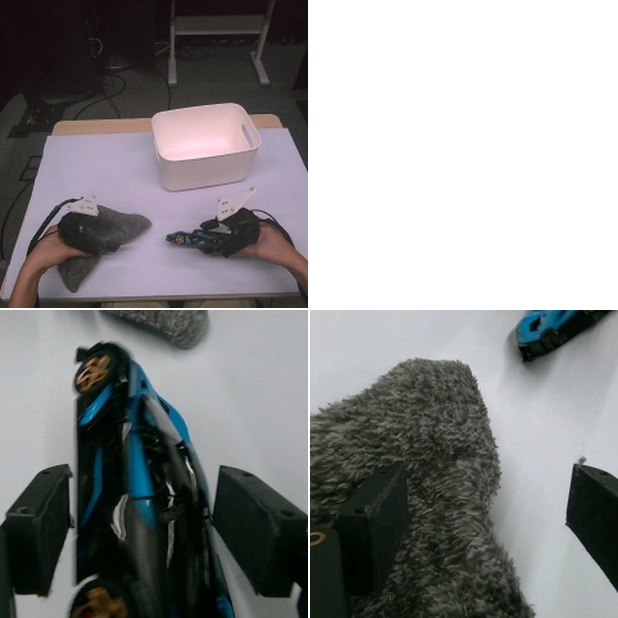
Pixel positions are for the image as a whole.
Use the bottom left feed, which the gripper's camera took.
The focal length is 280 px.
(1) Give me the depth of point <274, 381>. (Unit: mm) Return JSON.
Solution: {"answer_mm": 190}
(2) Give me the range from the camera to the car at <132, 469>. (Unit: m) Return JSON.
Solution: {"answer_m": 0.088}
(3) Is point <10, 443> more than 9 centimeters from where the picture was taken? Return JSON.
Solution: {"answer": true}
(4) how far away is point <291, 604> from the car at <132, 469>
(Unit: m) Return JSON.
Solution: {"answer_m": 0.078}
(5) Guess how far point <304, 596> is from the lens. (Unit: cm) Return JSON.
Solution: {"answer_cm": 7.0}
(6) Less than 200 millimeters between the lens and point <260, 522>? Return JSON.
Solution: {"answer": true}
